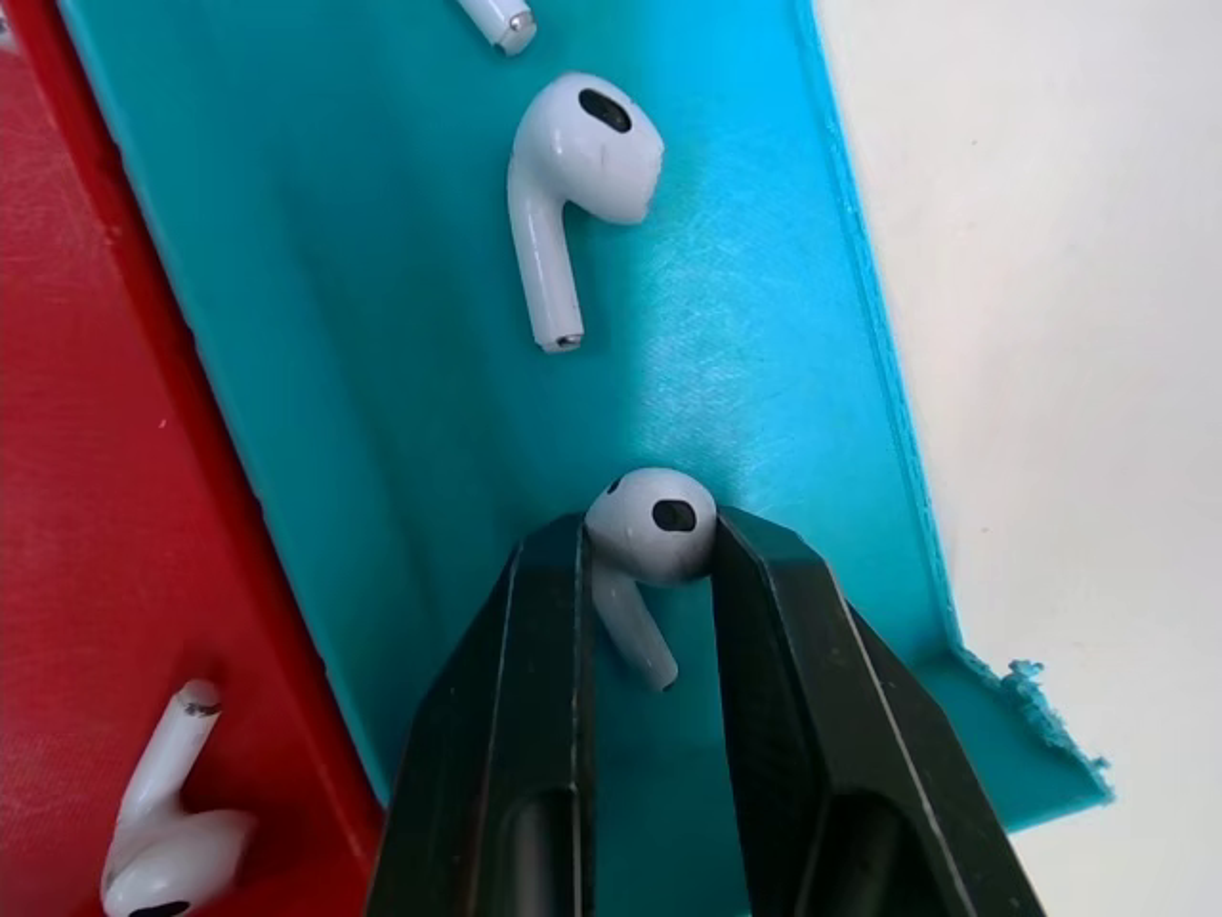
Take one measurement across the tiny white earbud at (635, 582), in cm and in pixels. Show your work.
True span ≈ 2.4 cm
Opposite edges: (617, 648), (666, 471)
Apparent span = √((666 − 617)² + (648 − 471)²) = 184 px
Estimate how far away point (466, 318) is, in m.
0.10
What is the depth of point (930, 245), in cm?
10.8
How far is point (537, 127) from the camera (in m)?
0.08
